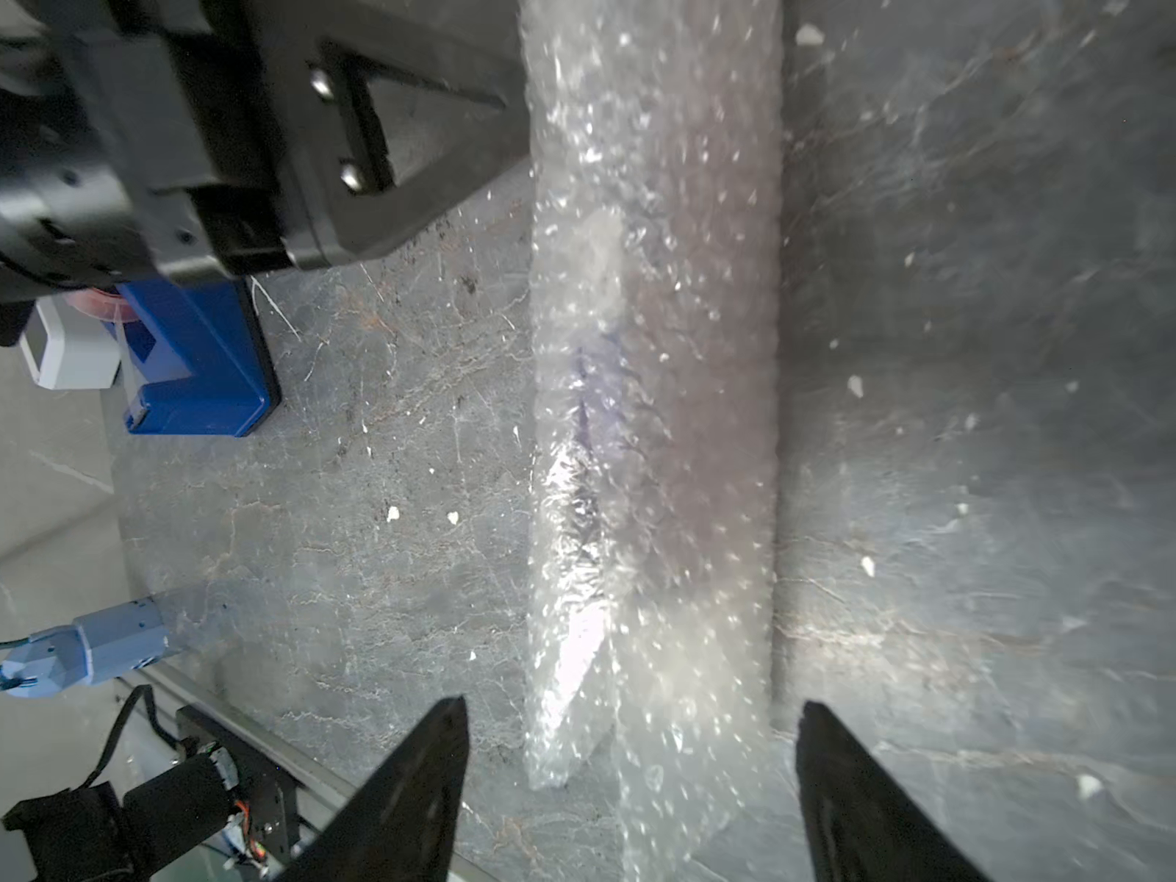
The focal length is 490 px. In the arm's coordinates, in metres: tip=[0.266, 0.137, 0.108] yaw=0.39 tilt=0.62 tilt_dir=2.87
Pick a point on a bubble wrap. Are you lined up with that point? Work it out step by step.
Bubble wrap: at (655, 78)
Spot straight below the gripper: (776, 564)
Gap right in the image ~ -0.021 m
Gap up in the image ~ 0.134 m
Image right, in the arm's axes = (cos(yaw), sin(yaw)) = (cos(0.39), sin(0.39)) = (0.925, 0.380)
Image up, in the arm's axes = (-sin(yaw), cos(yaw)) = (-0.380, 0.925)
Move = gap right * image right + gap up * image up = -0.021 * (0.925, 0.380) + 0.134 * (-0.380, 0.925) = (-0.070, 0.116) m
Goal = tip + move = (0.266, 0.137) + (-0.070, 0.116) = (0.196, 0.253) m
Length of the move = sqrt((-0.070)**2 + 0.116**2) = 0.135 m
Lined up (within 0.02 m)? 0.135 >= 0.02, so no
